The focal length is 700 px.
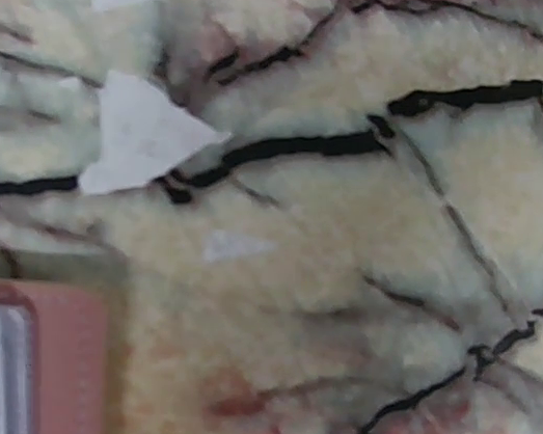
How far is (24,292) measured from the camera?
0.402 feet

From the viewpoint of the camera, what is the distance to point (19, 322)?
117 millimetres

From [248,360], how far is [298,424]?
1.7 centimetres

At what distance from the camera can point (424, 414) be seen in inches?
5.61

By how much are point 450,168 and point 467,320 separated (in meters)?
0.032

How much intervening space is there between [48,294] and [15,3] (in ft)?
0.180

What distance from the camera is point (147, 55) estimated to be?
4.92 inches

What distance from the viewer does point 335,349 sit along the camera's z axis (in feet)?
0.449

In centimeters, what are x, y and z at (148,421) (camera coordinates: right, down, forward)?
(-2.3, 4.0, 13.1)

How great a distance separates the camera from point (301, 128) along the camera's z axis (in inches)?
5.19

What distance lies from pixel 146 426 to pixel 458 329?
0.067 m

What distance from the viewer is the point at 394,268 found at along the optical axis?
5.43 inches

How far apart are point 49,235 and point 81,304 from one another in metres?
0.014

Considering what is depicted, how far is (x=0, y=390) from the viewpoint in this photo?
0.114m

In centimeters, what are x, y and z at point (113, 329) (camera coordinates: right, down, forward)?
(-2.9, 2.1, 12.8)

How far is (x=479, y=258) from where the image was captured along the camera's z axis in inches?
5.58

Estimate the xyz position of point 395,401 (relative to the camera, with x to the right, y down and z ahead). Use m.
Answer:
(0.027, 0.038, 0.141)
